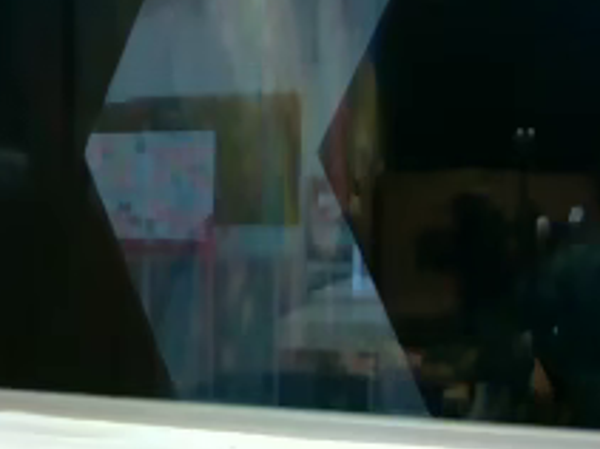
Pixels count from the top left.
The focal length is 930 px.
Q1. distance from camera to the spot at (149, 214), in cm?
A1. About 79.1 centimetres.

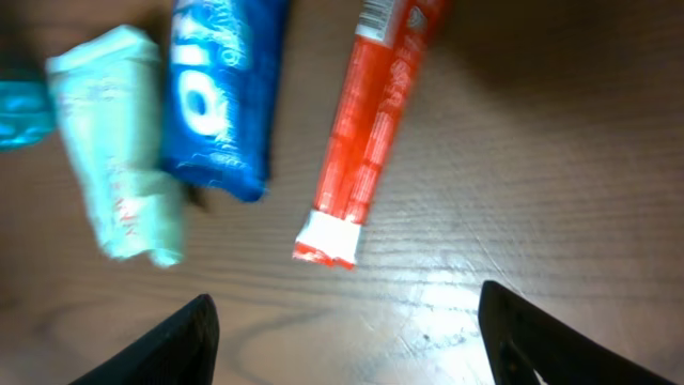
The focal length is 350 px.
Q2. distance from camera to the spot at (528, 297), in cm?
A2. About 16.3 centimetres.

